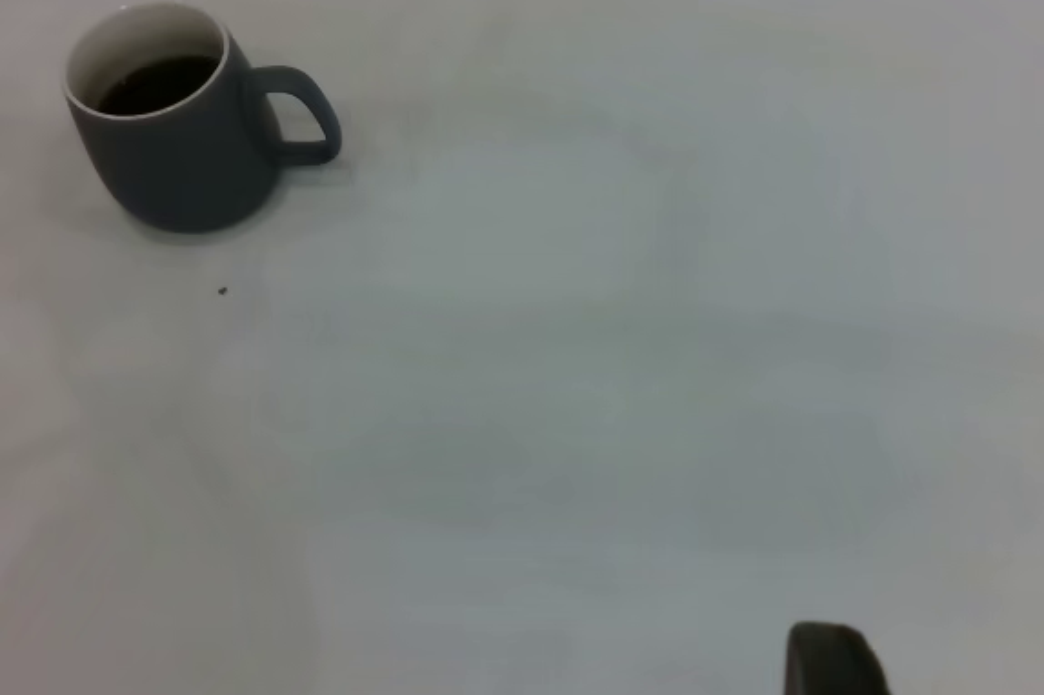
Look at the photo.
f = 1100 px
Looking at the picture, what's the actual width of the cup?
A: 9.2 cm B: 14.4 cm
A

